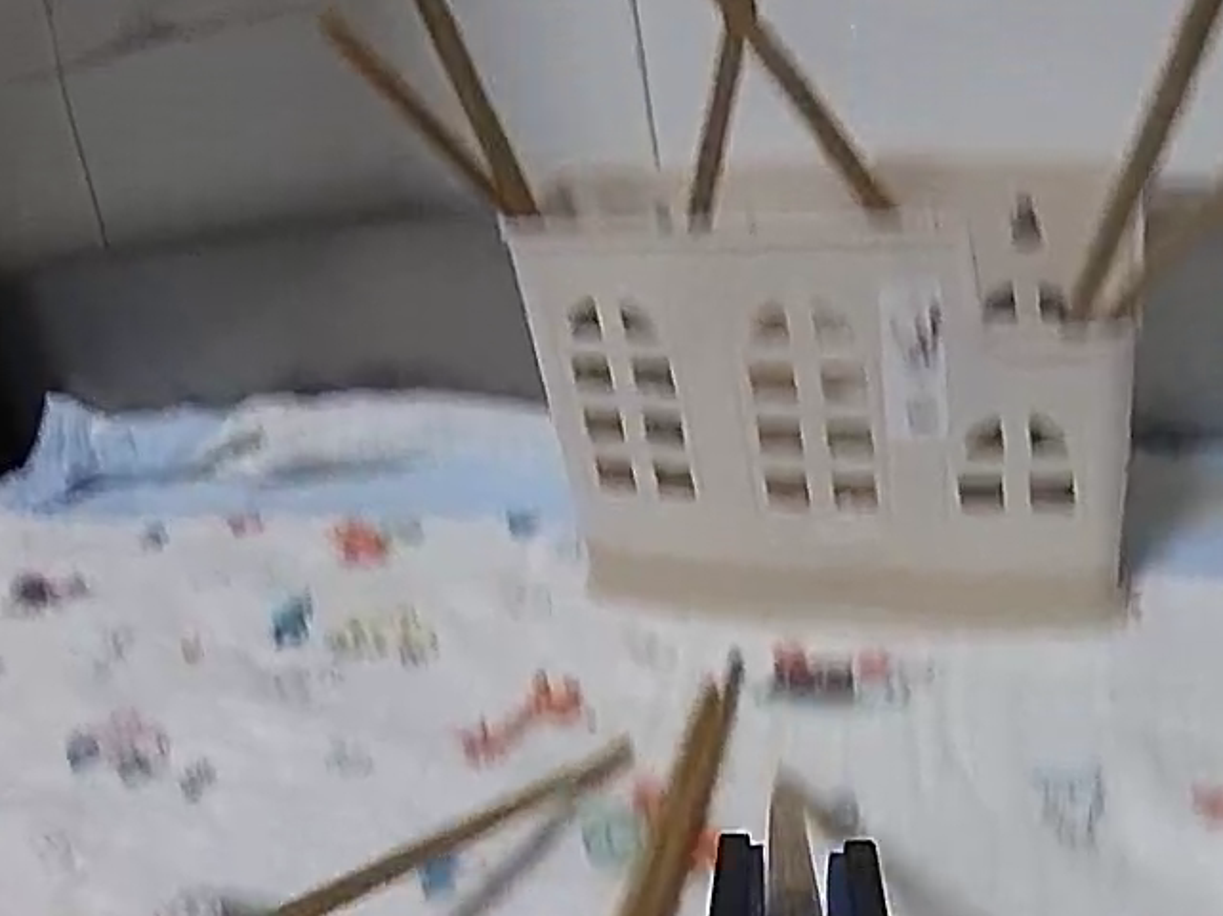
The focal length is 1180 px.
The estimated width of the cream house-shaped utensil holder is 188 mm.
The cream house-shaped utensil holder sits 355 mm from the camera.
